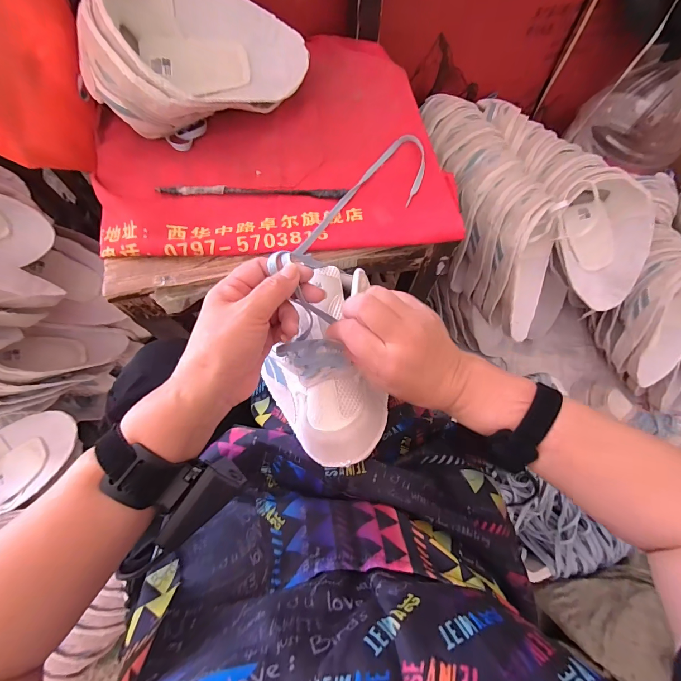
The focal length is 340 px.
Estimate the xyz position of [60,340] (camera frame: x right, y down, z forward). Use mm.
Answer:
(-520, 1, 636)

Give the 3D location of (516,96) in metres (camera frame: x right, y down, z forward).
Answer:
(0.368, -0.512, 0.718)

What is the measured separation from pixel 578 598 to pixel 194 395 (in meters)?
0.70

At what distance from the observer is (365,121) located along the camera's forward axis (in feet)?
1.52

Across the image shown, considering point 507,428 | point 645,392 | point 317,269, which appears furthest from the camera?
point 645,392

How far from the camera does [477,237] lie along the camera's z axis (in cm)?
59.3

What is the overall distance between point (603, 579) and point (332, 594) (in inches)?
23.25

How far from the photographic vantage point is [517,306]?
2.171ft

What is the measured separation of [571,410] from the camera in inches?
11.00

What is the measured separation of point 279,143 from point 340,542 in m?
0.46

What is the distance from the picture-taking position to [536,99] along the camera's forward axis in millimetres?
741

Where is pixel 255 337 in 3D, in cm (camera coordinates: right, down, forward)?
(-6.5, -0.2, 26.1)

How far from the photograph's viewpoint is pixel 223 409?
27.0cm

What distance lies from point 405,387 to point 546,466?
0.13m

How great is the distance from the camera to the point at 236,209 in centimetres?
42.2

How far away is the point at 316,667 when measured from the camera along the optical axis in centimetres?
17.8

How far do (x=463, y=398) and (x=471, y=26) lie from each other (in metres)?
0.66

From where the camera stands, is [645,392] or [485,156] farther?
[645,392]

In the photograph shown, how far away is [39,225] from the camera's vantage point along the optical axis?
531 millimetres

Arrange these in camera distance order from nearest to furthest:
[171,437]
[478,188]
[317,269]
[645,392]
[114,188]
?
[171,437] < [317,269] < [114,188] < [478,188] < [645,392]

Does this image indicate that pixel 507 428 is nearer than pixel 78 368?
Yes

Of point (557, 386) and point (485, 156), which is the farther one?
point (557, 386)

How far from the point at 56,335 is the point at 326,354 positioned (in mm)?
583
